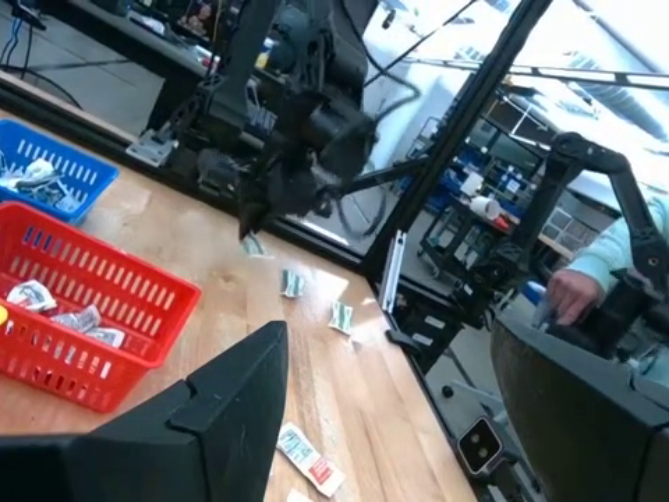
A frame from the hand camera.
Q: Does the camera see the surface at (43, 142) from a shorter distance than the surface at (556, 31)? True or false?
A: true
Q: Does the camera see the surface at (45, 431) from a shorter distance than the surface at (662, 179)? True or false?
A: true
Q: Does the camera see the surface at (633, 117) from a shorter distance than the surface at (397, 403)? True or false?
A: false
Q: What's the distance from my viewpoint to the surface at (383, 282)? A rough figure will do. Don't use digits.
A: seventy-seven centimetres
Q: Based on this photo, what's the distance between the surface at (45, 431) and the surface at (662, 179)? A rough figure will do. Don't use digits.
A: five hundred sixty-seven centimetres
